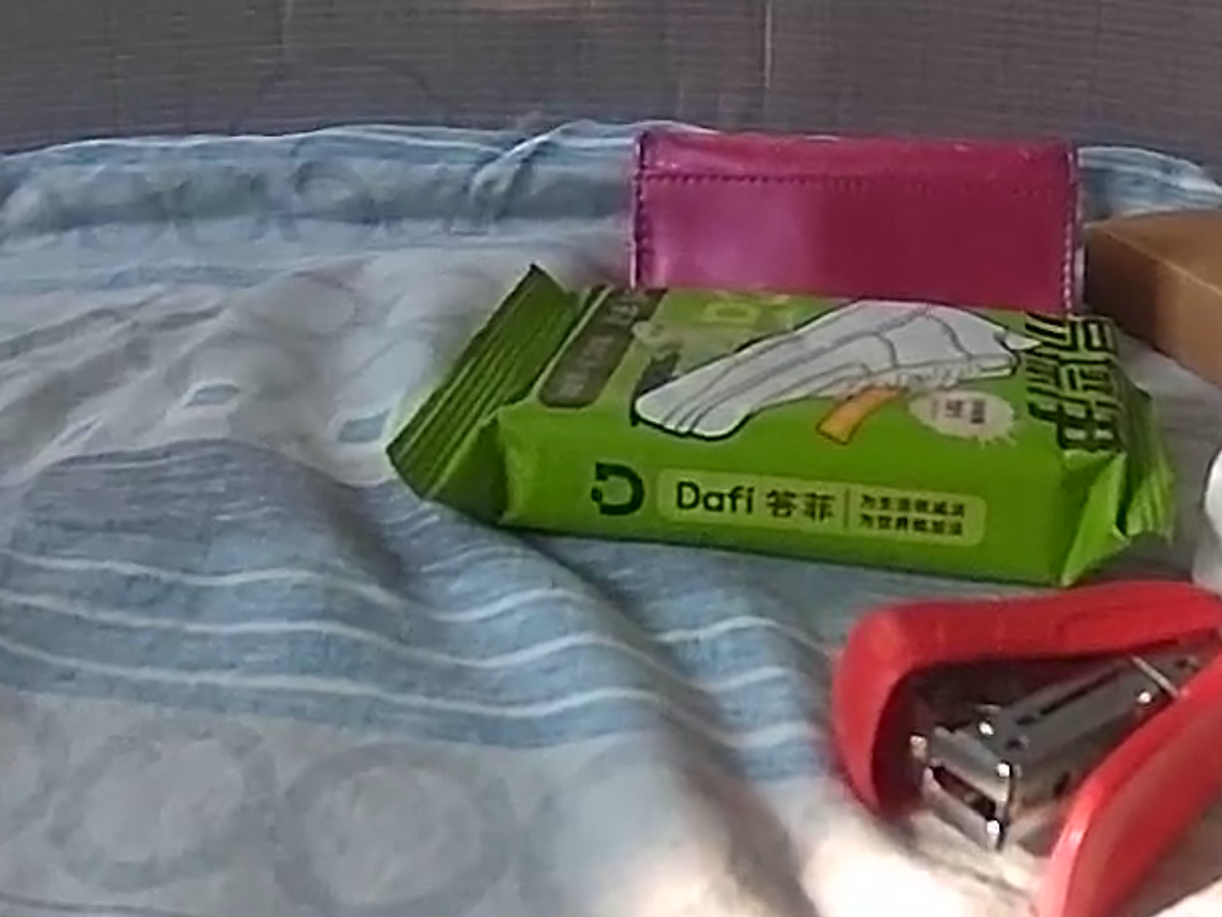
Getting the green wipes pack to the red stapler means moving it which way on screen, right or left? Right.
If someone slid the red stapler over to the green wipes pack, would it travel up or down in the frame? Up.
Is the red stapler too wide to fit in the gripper, which opens to 3cm? Yes.
